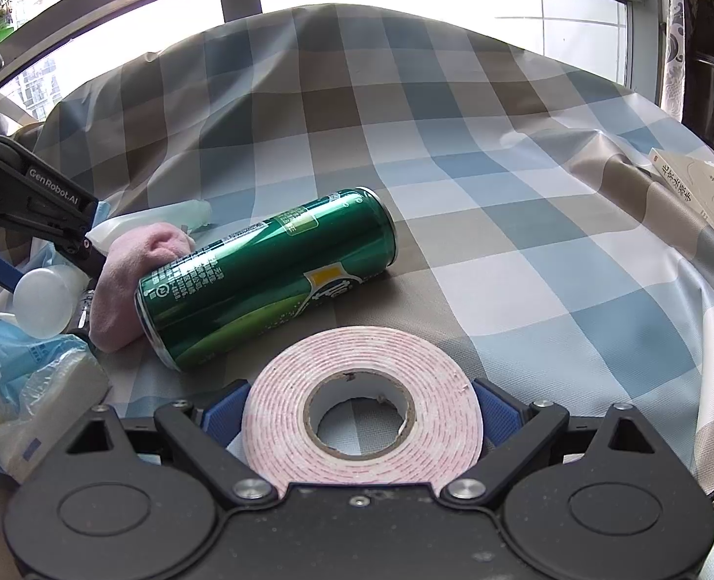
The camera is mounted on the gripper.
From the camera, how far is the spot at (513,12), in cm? ~68.0 cm
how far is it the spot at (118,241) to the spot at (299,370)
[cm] ~14.6 cm
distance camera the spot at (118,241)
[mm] ~188 mm
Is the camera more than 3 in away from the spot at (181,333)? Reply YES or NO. YES
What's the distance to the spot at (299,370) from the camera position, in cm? ~13.9 cm
